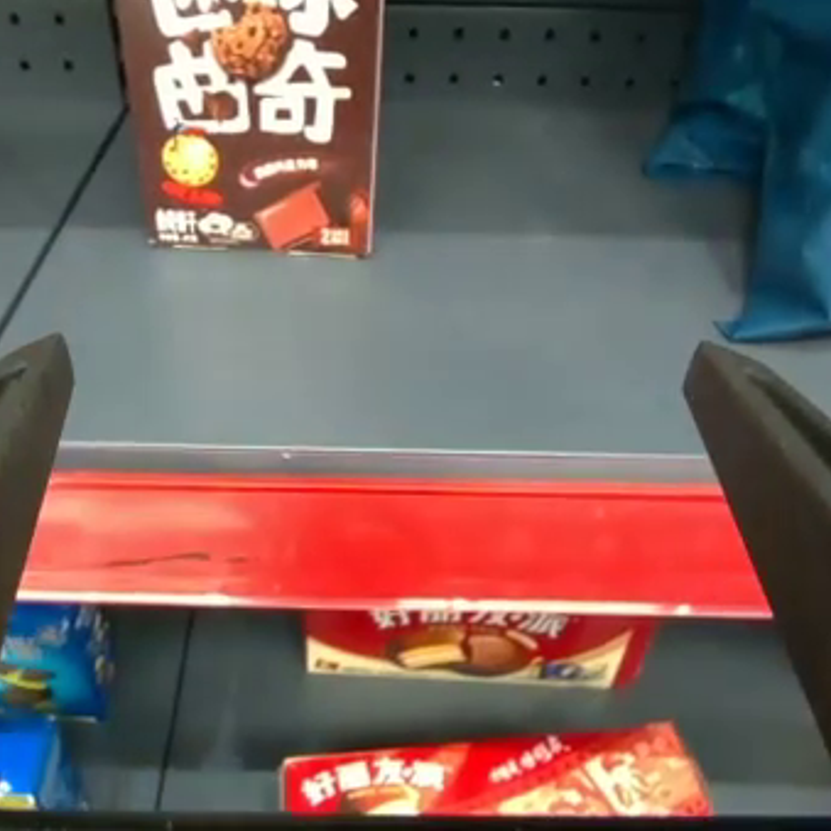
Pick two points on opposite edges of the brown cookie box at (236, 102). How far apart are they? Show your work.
Real size: about 8.5 cm
Edge pixels: (131, 102), (376, 102)
Size in pixels = 376 - 131 = 245 px
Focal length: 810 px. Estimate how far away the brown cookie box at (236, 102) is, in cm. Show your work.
Distance = focal length * real size / size in pixels = 810 * 8.5 / 245 = 28.1 cm
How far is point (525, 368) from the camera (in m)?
0.271
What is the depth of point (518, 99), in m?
0.455
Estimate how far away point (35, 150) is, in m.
0.400
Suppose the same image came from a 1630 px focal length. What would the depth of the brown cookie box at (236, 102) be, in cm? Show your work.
Distance = focal length * real size / size in pixels = 1630 * 8.5 / 245 = 56.6 cm
